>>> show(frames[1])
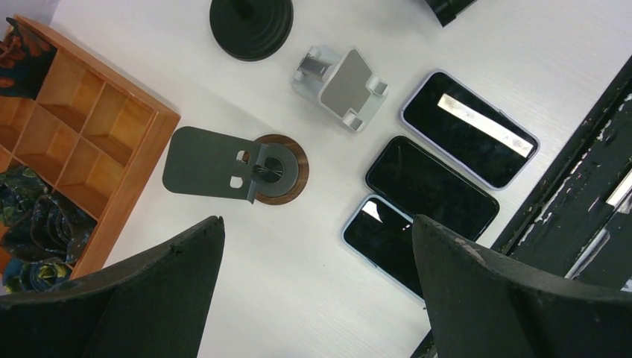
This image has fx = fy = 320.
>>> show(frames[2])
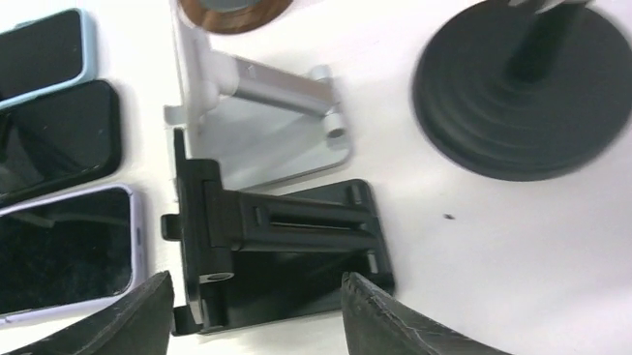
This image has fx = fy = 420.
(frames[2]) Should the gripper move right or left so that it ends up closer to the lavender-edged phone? left
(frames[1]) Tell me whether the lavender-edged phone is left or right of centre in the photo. right
